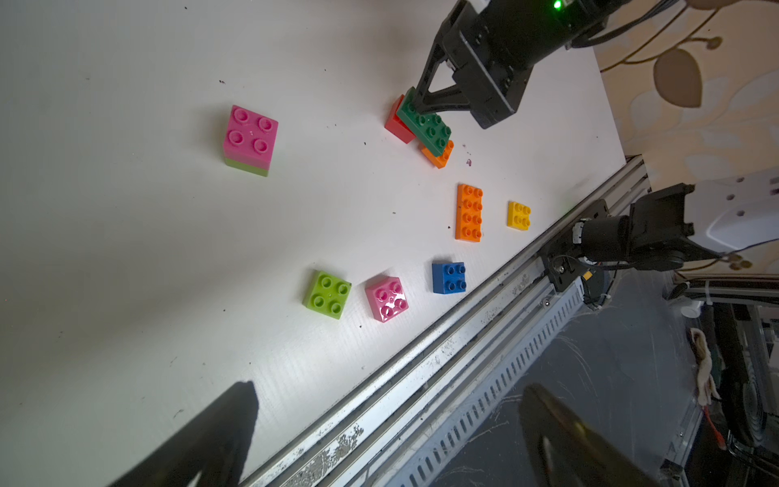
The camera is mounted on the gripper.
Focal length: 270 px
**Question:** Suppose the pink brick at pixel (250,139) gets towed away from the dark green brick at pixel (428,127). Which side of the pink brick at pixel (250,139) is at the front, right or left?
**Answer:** left

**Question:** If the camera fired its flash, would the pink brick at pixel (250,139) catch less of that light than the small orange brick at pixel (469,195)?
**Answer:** no

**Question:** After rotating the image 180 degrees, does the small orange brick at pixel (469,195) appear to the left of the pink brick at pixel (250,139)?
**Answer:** yes

